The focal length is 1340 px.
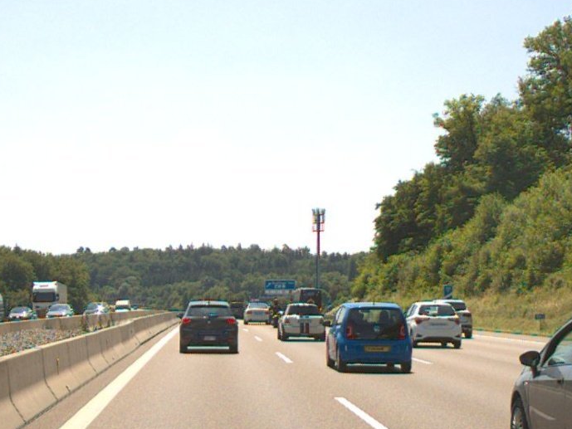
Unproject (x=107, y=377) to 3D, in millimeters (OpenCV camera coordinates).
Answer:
(-3428, 2986, 25574)

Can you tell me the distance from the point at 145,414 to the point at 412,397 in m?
4.94

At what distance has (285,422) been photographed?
1645cm

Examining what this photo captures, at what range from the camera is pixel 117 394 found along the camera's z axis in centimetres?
2098

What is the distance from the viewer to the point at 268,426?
15.8m

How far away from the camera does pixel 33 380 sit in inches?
707

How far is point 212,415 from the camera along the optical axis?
17.4m

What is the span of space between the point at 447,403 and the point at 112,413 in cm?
508

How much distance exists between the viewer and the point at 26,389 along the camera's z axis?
667 inches

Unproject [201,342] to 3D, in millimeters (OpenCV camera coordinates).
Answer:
(-2325, 3363, 36744)

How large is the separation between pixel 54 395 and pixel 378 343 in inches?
391

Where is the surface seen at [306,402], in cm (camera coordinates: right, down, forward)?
(31, 266, 1989)

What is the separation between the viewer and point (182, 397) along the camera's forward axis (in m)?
20.2

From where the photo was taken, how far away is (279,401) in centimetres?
1982

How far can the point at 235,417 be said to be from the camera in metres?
17.1
